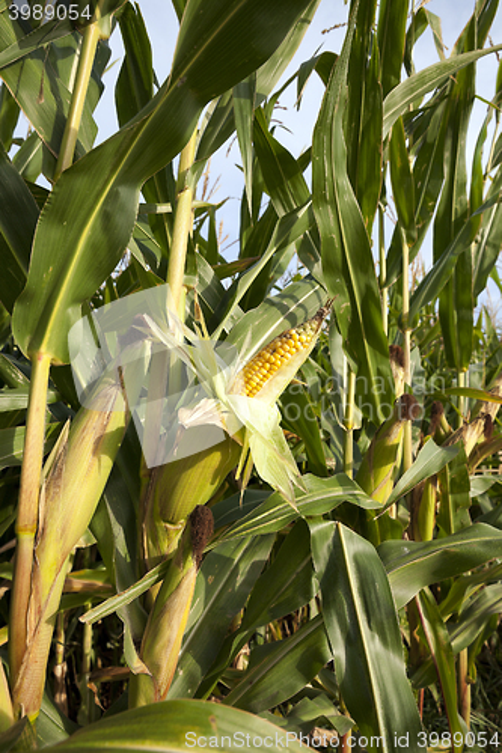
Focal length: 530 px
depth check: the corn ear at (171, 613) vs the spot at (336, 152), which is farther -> The spot at (336, 152) lies farther out.
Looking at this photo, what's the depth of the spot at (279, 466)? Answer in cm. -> The depth is 45.1 cm.
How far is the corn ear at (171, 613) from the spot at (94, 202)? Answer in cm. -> Just about 37.3 cm.
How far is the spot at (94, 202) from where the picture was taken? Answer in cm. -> Close to 46.3 cm.
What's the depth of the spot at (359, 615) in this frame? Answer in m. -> That's 0.537 m.
